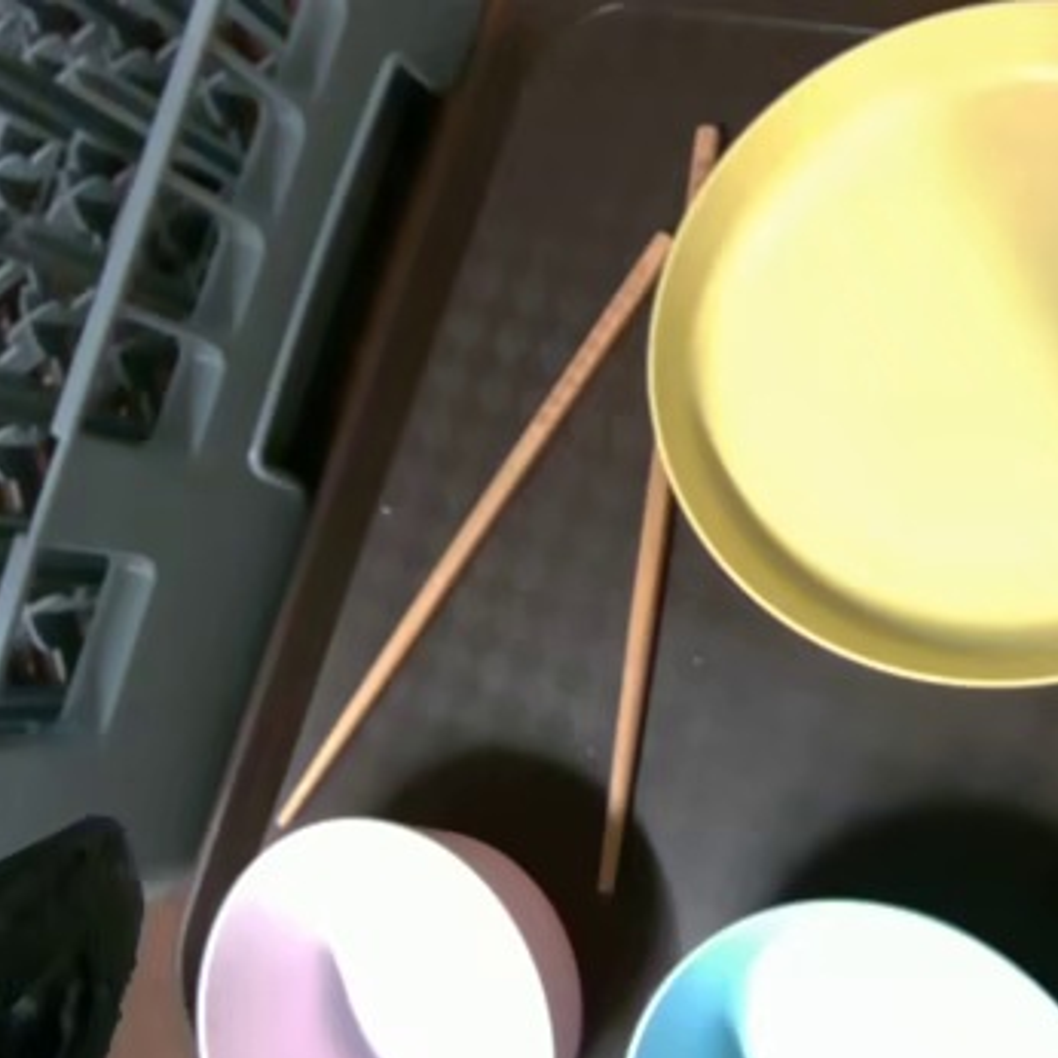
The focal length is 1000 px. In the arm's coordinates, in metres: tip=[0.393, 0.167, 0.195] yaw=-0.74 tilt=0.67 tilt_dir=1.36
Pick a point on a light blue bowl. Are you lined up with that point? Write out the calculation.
Light blue bowl: pixel (839, 998)
Going straight down, the gripper lands at: (880, 763)
Offset right in the picture ≈ -0.012 m
Offset up in the picture ≈ -0.064 m
Picture right, in the arm's axes = (cos(yaw), sin(yaw)) = (cos(-0.74), sin(-0.74)) = (0.738, -0.674)
Picture up, in the arm's axes = (-sin(yaw), cos(yaw)) = (0.674, 0.738)
Move = offset right · picture right + offset up · picture up = -0.012 · (0.738, -0.674) + (-0.064) · (0.674, 0.738) = (-0.052, -0.039) m
Goal = tip + move = (0.393, 0.167) + (-0.052, -0.039) = (0.341, 0.128) m
Length of the move = √((-0.052)² + (-0.039)²) = 0.065 m
Lined up (within 0.02 m)? 0.065 ≥ 0.02, so no
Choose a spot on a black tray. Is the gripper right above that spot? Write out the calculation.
Black tray: pixel (839, 781)
Going straight down, the gripper lands at: (880, 763)
Offset right in the picture ≈ -0.011 m
Offset up in the picture ≈ -0.006 m
Picture right, in the arm's axes = (cos(yaw), sin(yaw)) = (cos(-0.74), sin(-0.74)) = (0.738, -0.674)
Picture up, in the arm's axes = (-sin(yaw), cos(yaw)) = (0.674, 0.738)
Move = offset right · picture right + offset up · picture up = -0.011 · (0.738, -0.674) + (-0.006) · (0.674, 0.738) = (-0.012, 0.003) m
Goal = tip + move = (0.393, 0.167) + (-0.012, 0.003) = (0.381, 0.170) m
Length of the move = √((-0.012)² + 0.003²) = 0.012 m
Lined up (within 0.02 m)? 0.012 < 0.02, so yes
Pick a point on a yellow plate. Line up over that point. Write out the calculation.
Yellow plate: pixel (1028, 322)
Going straight down, the gripper lands at: (880, 763)
Offset right in the picture ≈ 0.044 m
Offset up in the picture ≈ 0.120 m
Picture right, in the arm's axes = (cos(yaw), sin(yaw)) = (cos(-0.74), sin(-0.74)) = (0.738, -0.674)
Picture up, in the arm's axes = (-sin(yaw), cos(yaw)) = (0.674, 0.738)
Move = offset right · picture right + offset up · picture up = 0.044 · (0.738, -0.674) + 0.120 · (0.674, 0.738) = (0.113, 0.059) m
Goal = tip + move = (0.393, 0.167) + (0.113, 0.059) = (0.506, 0.226) m
Length of the move = √(0.113² + 0.059²) = 0.127 m
Lined up to begin with (within 0.02 m)? 0.127 ≥ 0.02, so no
